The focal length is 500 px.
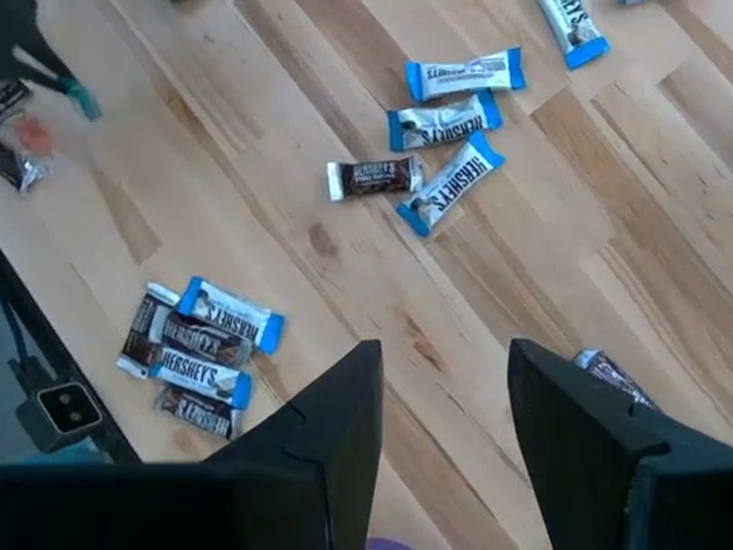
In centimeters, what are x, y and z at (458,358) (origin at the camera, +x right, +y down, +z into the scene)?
(7.6, 6.8, 39.9)

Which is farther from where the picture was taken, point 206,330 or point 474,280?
point 206,330

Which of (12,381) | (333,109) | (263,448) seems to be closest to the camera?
(263,448)

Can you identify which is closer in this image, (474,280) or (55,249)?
(474,280)

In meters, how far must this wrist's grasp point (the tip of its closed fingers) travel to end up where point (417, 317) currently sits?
0.30

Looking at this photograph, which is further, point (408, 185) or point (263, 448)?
point (408, 185)

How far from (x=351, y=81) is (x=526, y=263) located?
21.3 cm

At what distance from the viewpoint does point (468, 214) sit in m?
0.40

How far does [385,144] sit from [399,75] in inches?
2.34

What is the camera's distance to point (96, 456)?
1.477 ft

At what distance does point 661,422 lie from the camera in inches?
2.55

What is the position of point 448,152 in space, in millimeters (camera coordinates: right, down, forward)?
(68, -101, 403)

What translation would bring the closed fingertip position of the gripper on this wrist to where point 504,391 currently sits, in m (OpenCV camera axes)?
(0.092, 0.075, 0.282)

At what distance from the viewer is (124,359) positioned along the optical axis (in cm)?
45.6

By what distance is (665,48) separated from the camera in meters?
0.37

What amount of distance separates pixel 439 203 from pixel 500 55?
129 millimetres

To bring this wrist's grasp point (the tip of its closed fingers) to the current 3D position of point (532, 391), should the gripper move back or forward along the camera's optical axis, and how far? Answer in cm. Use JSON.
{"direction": "back", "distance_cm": 2.0}

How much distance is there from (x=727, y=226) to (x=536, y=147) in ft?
0.52

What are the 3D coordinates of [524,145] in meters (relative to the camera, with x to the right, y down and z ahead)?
(0.128, -0.105, 0.392)

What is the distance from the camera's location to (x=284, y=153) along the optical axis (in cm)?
43.6

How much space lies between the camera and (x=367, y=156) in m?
0.42

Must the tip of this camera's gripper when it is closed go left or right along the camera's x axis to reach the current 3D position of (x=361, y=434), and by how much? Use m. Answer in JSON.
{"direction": "left", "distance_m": 0.020}

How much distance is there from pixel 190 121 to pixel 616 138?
1.198ft

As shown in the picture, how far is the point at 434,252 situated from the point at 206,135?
229mm

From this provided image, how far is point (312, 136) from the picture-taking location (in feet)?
1.42

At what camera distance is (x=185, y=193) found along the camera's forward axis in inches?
17.92

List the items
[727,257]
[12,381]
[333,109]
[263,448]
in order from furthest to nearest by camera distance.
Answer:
1. [12,381]
2. [333,109]
3. [727,257]
4. [263,448]
